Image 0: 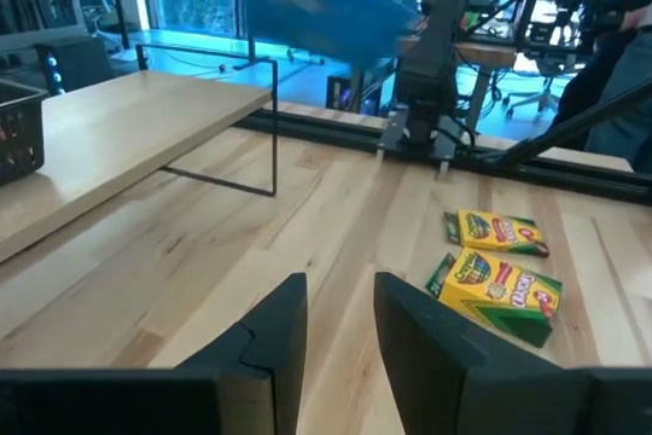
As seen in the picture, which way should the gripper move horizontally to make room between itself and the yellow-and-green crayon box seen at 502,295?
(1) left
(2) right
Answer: 1
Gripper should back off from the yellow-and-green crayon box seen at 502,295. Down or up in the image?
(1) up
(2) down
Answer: 1
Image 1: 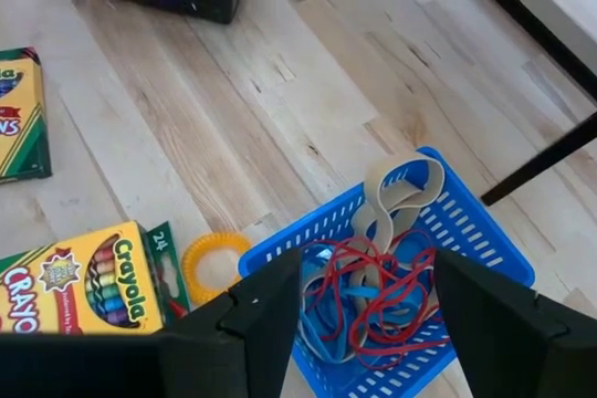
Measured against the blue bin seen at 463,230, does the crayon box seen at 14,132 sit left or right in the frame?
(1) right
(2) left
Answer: 2
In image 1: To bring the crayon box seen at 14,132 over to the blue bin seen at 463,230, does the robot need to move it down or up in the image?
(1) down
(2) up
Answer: 1
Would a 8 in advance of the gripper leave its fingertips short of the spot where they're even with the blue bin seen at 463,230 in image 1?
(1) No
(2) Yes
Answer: 1
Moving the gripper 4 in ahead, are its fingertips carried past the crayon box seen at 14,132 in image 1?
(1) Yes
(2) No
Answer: 2
